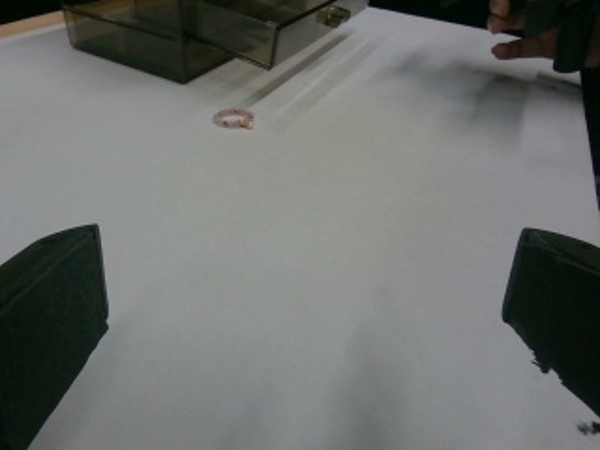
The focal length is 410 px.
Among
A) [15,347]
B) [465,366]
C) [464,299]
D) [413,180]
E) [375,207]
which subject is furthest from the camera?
[413,180]

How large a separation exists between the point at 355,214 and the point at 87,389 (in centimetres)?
15.8

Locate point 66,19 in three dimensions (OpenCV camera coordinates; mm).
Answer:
(-208, -183, 344)

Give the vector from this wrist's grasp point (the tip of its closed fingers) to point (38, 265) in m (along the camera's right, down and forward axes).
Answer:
(-0.045, -0.001, -0.048)

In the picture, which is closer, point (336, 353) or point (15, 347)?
point (15, 347)

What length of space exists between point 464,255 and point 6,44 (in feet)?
1.37

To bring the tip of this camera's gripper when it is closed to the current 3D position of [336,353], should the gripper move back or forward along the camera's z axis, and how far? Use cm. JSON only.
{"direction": "forward", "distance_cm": 5.5}

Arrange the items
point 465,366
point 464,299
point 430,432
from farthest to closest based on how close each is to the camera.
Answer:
point 464,299 → point 465,366 → point 430,432

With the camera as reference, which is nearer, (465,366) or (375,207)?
(465,366)

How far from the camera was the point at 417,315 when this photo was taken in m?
0.19

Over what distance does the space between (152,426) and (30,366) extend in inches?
3.54

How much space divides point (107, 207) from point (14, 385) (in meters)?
0.17

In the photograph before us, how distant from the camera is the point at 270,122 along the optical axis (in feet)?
0.98

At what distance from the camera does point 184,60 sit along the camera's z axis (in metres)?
0.32

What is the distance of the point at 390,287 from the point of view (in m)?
0.20

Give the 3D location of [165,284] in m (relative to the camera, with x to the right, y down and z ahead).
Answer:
(-0.061, 0.027, 0.180)

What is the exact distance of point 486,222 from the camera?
0.812 feet

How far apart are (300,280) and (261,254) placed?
0.02 meters

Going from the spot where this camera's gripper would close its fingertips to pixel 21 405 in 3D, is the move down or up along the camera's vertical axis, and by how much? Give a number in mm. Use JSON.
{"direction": "down", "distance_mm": 20}

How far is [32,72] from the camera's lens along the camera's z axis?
0.32 meters

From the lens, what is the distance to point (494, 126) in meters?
0.34

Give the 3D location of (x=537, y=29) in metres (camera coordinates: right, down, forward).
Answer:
(0.161, -0.134, 0.291)

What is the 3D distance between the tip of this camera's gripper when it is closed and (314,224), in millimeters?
111

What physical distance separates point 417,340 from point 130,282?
5.09 inches

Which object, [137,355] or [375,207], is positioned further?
[375,207]

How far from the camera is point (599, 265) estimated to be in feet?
0.24

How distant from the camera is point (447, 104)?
0.36 m
